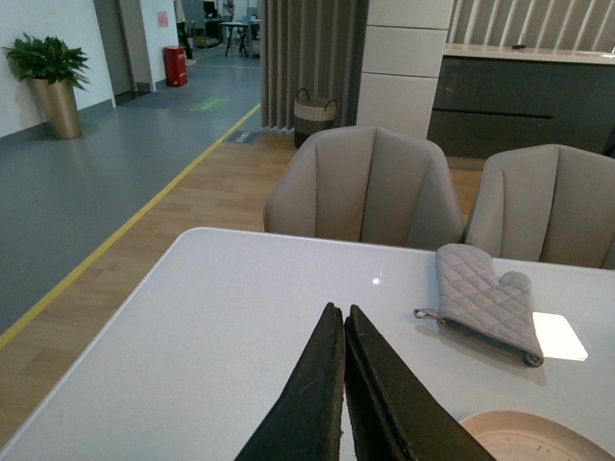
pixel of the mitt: <485, 299>
